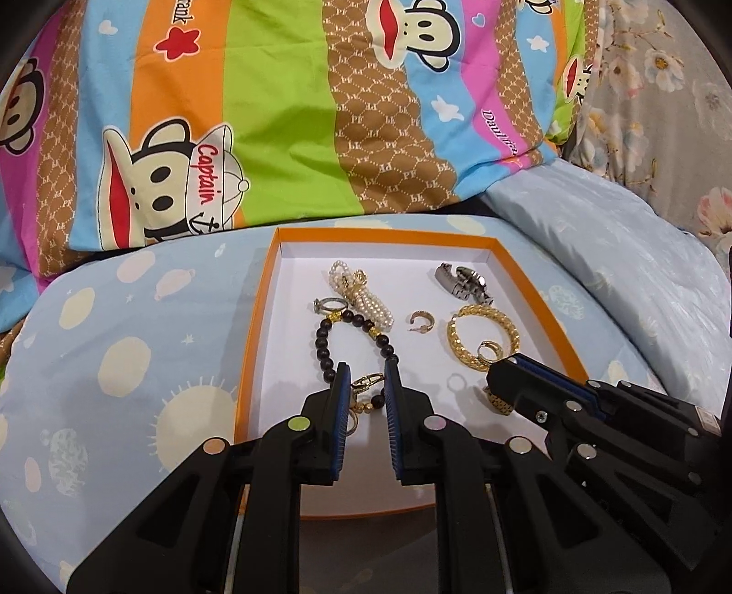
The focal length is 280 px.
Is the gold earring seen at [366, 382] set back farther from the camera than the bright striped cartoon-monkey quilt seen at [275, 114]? no
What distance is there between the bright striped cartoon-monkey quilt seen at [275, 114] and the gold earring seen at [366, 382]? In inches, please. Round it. 13 inches
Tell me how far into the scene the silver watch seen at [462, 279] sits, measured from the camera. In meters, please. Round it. 0.23 meters
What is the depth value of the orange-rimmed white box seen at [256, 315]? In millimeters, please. 158 millimeters
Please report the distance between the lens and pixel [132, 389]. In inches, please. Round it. 5 inches
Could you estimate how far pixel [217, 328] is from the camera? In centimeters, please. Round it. 18 centimeters
